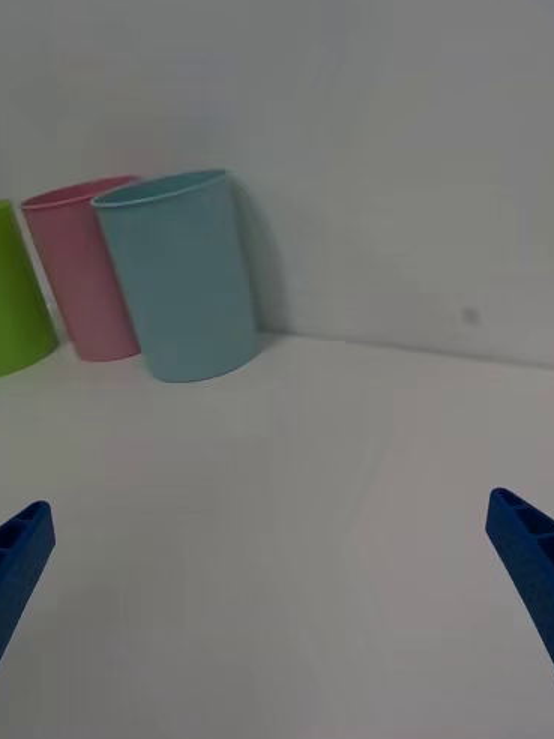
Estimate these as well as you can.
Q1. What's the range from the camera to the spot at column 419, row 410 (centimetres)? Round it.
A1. 53 cm

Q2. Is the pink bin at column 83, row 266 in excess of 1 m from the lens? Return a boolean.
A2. false

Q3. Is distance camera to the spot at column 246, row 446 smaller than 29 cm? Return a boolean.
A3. false

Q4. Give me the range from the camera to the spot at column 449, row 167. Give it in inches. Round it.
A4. 20 in

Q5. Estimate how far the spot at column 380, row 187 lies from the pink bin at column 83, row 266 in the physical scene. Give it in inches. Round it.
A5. 14 in

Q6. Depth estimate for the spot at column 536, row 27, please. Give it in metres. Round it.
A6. 0.43 m

